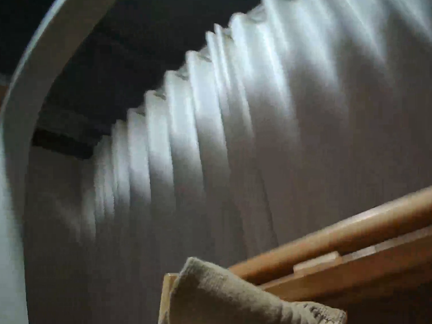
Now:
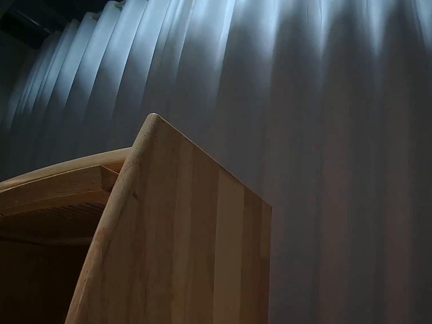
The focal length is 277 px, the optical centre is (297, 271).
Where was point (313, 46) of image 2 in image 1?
[375, 59]
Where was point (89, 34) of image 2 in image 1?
[141, 127]
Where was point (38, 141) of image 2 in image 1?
[133, 238]
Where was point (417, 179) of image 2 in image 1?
out of view
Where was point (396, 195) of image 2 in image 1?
out of view
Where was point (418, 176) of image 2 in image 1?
out of view
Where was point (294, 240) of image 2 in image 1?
out of view
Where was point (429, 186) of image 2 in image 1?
out of view
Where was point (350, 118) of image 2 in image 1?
out of view
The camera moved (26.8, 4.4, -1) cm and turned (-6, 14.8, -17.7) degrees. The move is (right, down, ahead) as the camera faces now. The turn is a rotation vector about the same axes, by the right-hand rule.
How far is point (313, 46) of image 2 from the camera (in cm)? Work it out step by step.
In image 1: (375, 59)
Lens distortion: too large to triangulate
Estimated depth ≈ 105.6 cm
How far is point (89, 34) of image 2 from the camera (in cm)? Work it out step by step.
In image 1: (141, 127)
Lens distortion: too large to triangulate
Estimated depth ≈ 136.3 cm
